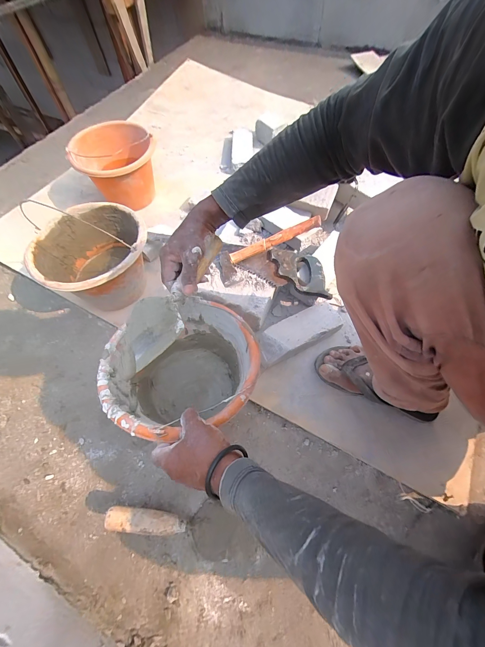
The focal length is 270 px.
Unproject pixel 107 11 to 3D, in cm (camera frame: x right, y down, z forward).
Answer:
(-72.7, -168.1, 144.2)

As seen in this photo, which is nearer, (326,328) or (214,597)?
(214,597)

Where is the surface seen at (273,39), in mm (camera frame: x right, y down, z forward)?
(212, -1950, 1842)

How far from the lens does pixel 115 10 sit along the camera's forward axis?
1444 millimetres

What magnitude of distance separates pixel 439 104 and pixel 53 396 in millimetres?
787

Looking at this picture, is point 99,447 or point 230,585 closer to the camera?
point 230,585

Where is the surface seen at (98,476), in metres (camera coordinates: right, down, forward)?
(-0.285, 0.303, 0.530)

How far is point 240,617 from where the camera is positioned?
424mm

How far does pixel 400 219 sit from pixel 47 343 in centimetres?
78.4

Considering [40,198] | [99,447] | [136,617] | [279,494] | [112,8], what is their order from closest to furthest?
[279,494] → [136,617] → [99,447] → [40,198] → [112,8]

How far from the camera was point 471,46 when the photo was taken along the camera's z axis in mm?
176

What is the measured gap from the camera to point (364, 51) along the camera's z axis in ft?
5.007

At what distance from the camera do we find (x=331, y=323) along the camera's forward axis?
0.608 m

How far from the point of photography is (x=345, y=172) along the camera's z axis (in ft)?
1.219

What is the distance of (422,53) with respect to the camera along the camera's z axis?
21.8 centimetres

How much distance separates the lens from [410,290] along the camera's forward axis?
22.4cm

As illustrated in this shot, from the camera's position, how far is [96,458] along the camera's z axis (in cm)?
54.5

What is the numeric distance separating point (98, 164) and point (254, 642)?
1.124 metres

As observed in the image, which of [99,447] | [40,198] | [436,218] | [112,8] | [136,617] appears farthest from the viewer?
[112,8]

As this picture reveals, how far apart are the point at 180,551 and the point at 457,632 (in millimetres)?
453

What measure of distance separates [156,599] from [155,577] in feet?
0.088

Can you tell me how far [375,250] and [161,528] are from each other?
0.512 meters

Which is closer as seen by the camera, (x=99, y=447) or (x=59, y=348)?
(x=99, y=447)
